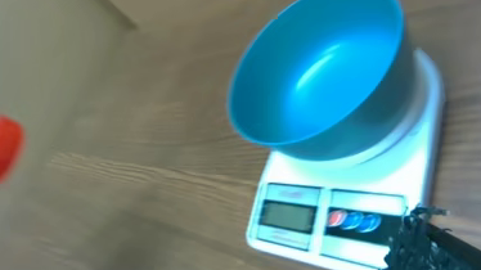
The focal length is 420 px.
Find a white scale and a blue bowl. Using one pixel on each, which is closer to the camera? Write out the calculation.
White scale: at (331, 206), depth ≈ 34.7 cm
Blue bowl: at (322, 85), depth ≈ 41.1 cm
Comparison: 34.7 < 41.1
Closer to the camera: white scale
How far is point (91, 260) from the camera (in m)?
0.595
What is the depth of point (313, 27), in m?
0.414
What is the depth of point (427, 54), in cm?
39.3
